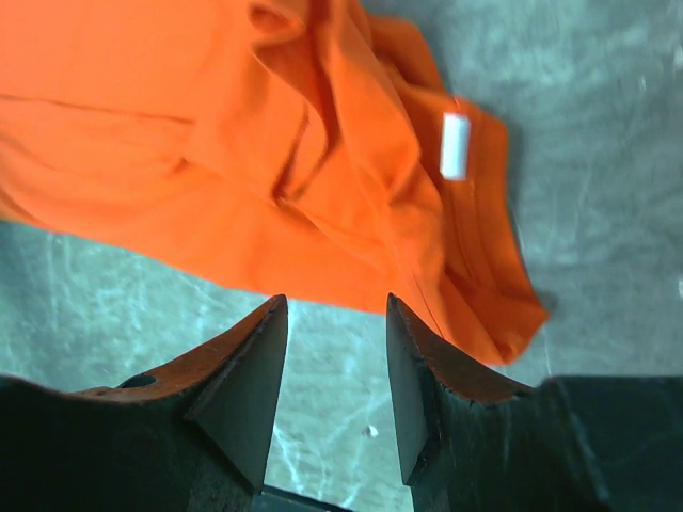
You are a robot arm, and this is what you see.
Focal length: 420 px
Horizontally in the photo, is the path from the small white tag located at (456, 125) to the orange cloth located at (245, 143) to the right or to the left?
left
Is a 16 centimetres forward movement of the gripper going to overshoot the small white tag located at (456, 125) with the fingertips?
yes
